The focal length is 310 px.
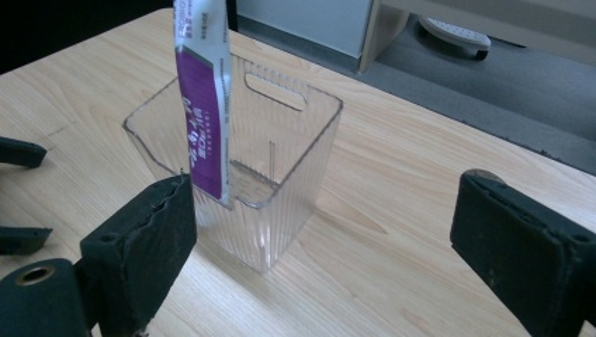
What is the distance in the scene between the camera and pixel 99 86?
0.374m

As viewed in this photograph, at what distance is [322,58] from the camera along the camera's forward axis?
4.867 feet

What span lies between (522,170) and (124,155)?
0.410m

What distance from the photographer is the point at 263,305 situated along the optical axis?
0.222 meters

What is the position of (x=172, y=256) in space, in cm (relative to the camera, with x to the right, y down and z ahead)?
(-3.2, 2.2, 7.7)

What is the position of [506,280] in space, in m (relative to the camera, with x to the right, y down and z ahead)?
(0.050, 0.027, 0.073)

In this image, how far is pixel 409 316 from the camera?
222 millimetres

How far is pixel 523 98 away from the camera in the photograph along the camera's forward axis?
135.5cm

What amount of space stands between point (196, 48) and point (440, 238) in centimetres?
24.4

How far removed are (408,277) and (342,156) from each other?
0.132 metres

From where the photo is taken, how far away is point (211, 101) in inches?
8.31

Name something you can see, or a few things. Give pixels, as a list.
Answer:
- clear plastic box [253,174]

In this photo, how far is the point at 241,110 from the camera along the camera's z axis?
9.92 inches

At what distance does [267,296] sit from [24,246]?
182 mm

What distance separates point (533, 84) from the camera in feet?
4.681

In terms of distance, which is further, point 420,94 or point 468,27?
point 420,94

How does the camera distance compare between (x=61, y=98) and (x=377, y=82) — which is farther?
(x=377, y=82)

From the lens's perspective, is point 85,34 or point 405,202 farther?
point 85,34
